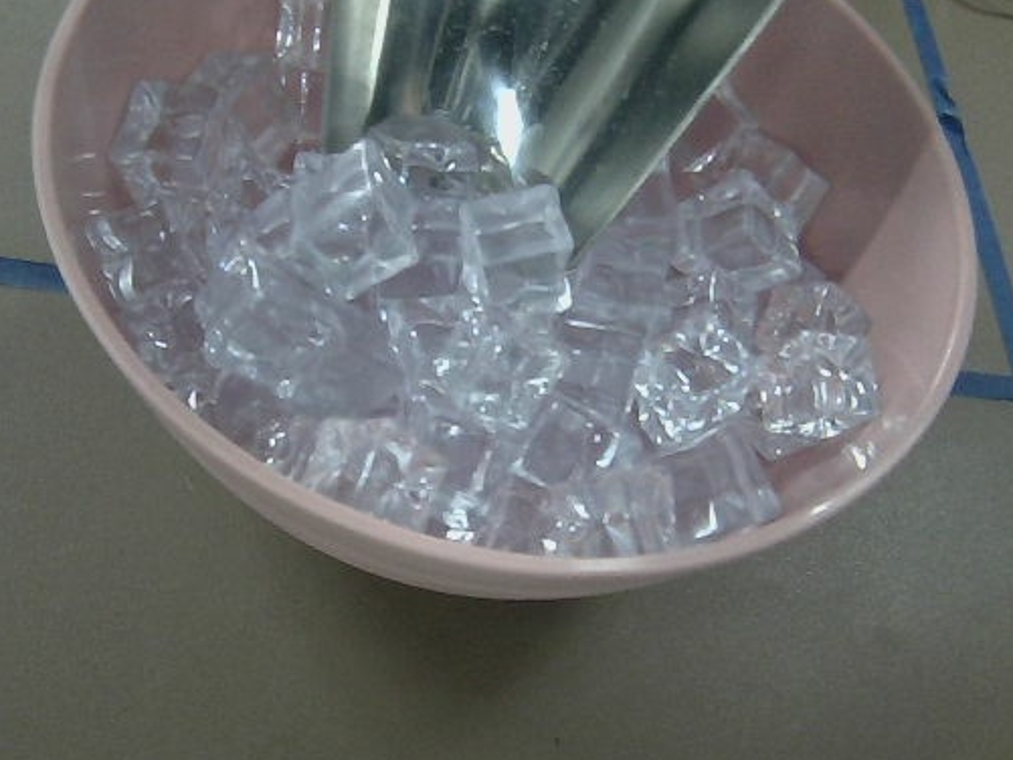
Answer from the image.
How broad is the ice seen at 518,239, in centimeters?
2.8 cm.
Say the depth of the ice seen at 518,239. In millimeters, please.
225 mm.
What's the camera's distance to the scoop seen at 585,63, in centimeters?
22.5 cm.
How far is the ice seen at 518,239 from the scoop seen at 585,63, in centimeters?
4.5 cm.
